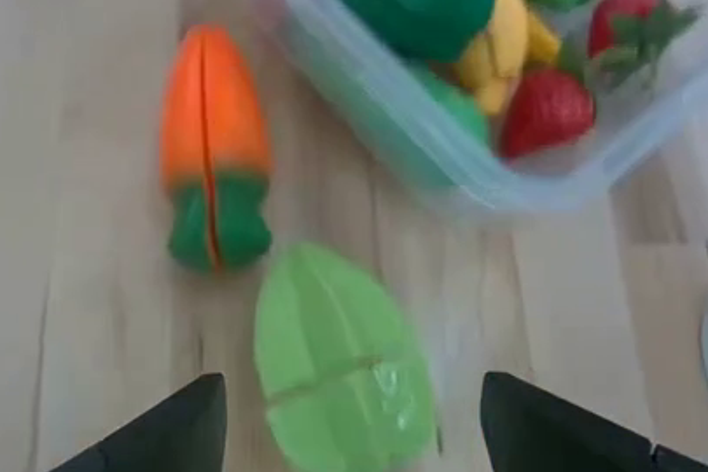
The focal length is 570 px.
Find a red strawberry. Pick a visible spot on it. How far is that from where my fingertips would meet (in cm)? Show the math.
Where the fingertips would meet: pixel (357, 394), depth ~ 10.9 cm
Red strawberry: pixel (549, 118), depth ~ 20.9 cm
Forward = object depth - fingertip depth = 20.9 - 10.9 = 10.0 cm
Right of the fingertips ~ 8.1 cm
Down from the fingertips ~ -8.5 cm
Straight-line distance = sqrt(forward**2 + right**2 + down**2) = sqrt(10.0**2 + 8.1**2 + (-8.5)**2) = 15.4 cm
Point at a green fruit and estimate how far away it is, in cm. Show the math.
Location: (340, 355)
Opposite edges: (260, 379), (417, 344)
Size in the image = sqrt((417 - 260)**2 + (379 - 344)**2) = 161 px
True size ~ 5.0 cm
Depth = focal length * true size / size in the image = 570 * 5.0 / 161 = 17.7 cm
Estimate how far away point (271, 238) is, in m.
0.215
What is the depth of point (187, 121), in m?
0.185
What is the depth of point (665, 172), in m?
0.239
